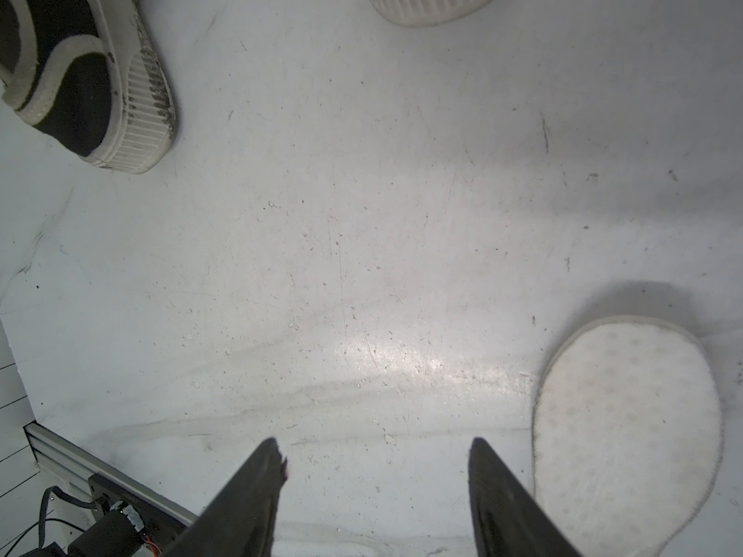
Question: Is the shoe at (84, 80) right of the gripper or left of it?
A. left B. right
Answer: A

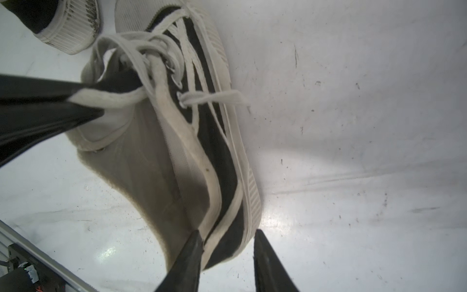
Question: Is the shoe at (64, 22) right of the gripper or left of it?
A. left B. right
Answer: A

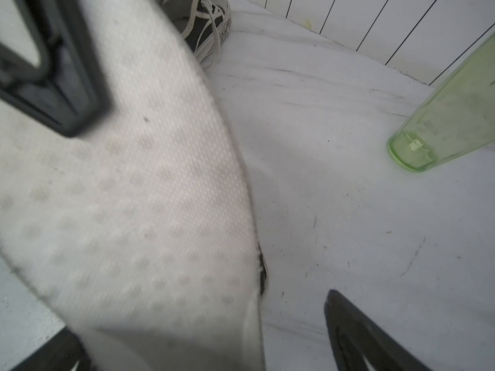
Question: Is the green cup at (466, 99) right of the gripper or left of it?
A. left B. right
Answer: B

